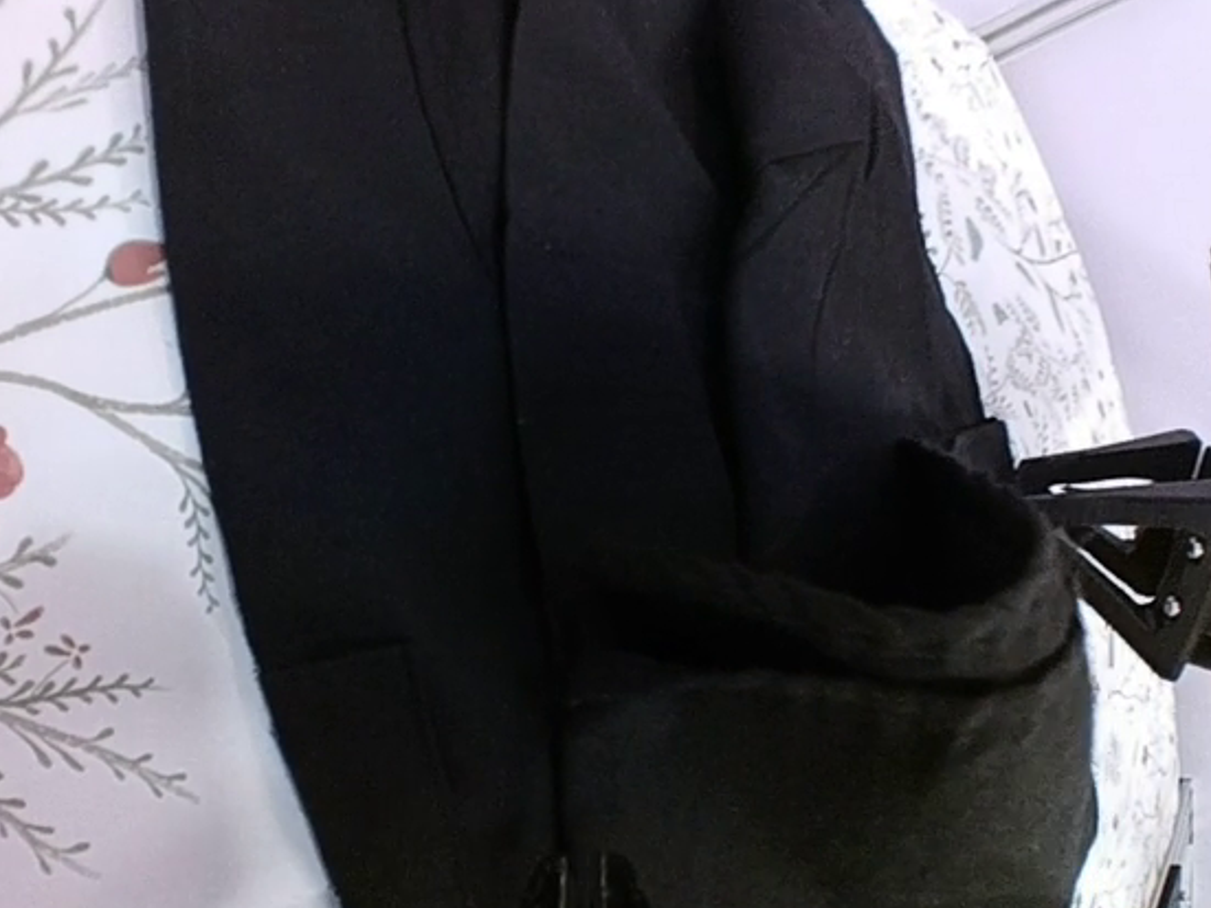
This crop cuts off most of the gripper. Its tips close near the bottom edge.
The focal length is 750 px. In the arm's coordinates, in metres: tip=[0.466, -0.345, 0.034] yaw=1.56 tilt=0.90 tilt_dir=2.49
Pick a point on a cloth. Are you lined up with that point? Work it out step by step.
Cloth: pixel (576, 295)
Where the gripper would land if lowered straight down: (491, 849)
Gap right in the picture ≈ 0.013 m
Gap up in the picture ≈ 0.099 m
Picture right, in the arm's axes = (cos(yaw), sin(yaw)) = (cos(1.56), sin(1.56)) = (0.011, 1.000)
Picture up, in the arm's axes = (-sin(yaw), cos(yaw)) = (-1.000, 0.011)
Move = gap right · picture right + gap up · picture up = 0.013 · (0.011, 1.000) + 0.099 · (-1.000, 0.011) = (-0.099, 0.014) m
Target = tip + move = (0.466, -0.345) + (-0.099, 0.014) = (0.367, -0.331) m
Distance to move = √((-0.099)² + 0.014²) = 0.100 m
Lined up (within 0.02 m)? 0.100 ≥ 0.02, so no
